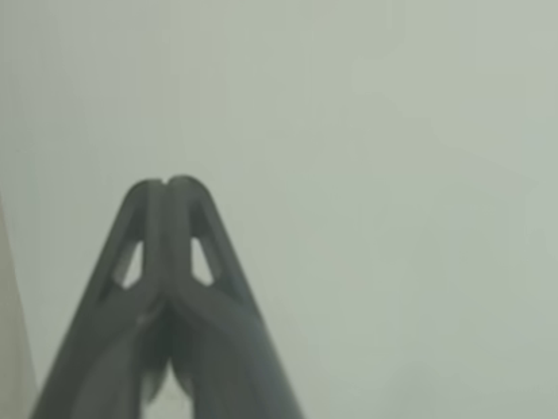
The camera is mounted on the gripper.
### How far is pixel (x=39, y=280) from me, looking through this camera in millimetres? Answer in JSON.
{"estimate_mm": 797}

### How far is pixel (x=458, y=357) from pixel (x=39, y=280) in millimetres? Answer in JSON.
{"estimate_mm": 577}

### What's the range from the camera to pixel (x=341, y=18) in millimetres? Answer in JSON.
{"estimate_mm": 639}

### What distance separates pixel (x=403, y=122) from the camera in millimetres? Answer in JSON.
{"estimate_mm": 722}

